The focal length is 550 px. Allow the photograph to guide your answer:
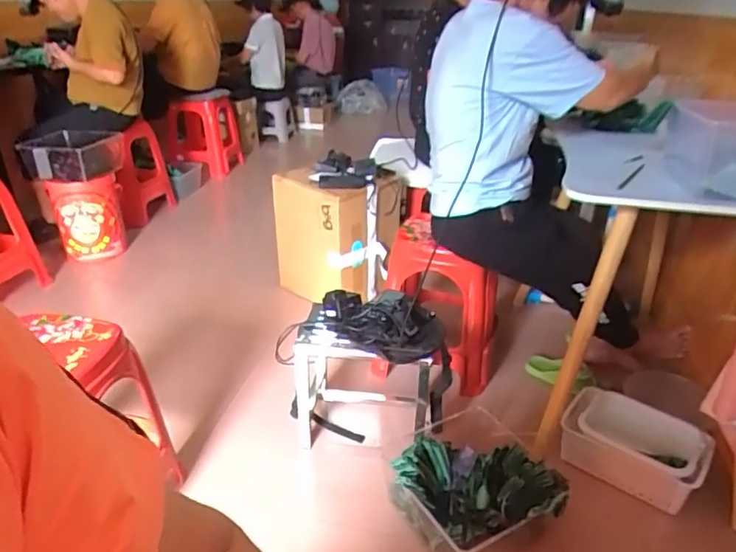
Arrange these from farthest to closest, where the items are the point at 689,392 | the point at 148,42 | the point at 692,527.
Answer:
the point at 148,42, the point at 689,392, the point at 692,527

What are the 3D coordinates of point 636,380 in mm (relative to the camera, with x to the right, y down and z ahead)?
(770, 299, 1565)

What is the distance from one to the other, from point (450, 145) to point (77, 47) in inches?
62.09

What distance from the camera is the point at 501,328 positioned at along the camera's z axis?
186.4 centimetres

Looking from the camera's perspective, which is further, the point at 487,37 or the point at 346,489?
the point at 346,489

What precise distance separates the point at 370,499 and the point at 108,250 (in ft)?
5.20

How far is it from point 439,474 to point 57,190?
177.7 centimetres

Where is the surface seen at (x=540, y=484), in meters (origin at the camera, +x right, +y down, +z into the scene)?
(0.351, 0.425, 1.114)

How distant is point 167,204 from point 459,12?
185.4 cm

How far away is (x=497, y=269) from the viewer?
60.89 inches

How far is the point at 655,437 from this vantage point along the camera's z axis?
4.323 feet

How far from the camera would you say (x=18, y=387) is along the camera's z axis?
0.564 ft

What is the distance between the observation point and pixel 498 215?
4.459ft

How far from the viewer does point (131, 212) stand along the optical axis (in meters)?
2.62

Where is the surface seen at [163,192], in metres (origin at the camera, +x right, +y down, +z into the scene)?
(-1.014, -0.411, 2.707)

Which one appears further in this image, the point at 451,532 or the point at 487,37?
the point at 487,37

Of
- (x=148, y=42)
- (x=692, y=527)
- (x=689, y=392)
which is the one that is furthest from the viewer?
(x=148, y=42)

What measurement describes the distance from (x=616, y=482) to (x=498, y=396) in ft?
1.30

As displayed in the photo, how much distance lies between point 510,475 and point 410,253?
67.1 cm

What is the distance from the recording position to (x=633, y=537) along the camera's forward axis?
123.1 cm

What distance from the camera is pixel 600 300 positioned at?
1.16 metres

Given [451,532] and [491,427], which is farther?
[491,427]

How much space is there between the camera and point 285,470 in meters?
1.43
